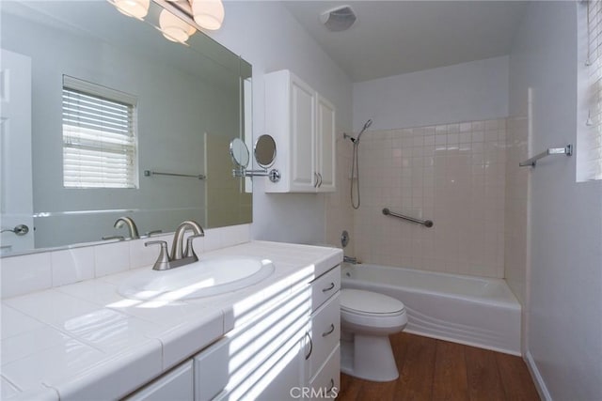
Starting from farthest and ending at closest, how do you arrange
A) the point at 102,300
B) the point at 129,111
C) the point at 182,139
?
the point at 182,139 → the point at 129,111 → the point at 102,300

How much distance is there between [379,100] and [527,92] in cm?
141

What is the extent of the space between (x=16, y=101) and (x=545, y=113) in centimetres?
232

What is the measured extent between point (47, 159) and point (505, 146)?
319 cm

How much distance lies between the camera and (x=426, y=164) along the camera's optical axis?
2877 mm

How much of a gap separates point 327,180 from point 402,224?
4.34 ft

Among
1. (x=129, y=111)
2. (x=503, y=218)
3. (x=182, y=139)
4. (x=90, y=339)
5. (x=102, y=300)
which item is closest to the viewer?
(x=90, y=339)

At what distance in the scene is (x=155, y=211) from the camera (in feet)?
3.70

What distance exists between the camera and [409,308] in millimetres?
2271

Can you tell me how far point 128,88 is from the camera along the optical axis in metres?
1.03

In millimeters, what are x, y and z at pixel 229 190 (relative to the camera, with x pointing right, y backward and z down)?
(-385, -1479, -55)

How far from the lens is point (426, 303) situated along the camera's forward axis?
222cm

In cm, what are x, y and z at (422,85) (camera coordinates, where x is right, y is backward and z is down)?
(127, -288, -120)

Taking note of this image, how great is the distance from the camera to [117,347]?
0.50 meters

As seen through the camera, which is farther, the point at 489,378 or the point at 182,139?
the point at 489,378

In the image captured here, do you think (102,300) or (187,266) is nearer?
(102,300)

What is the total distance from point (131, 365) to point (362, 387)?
157 cm

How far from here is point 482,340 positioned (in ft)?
6.70

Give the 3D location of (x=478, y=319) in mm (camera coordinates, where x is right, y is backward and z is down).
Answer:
(1317, -2053, 888)

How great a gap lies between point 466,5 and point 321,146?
1.36 m

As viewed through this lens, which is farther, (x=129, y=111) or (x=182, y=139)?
(x=182, y=139)

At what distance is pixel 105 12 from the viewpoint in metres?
0.97

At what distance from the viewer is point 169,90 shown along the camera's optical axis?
1.19m
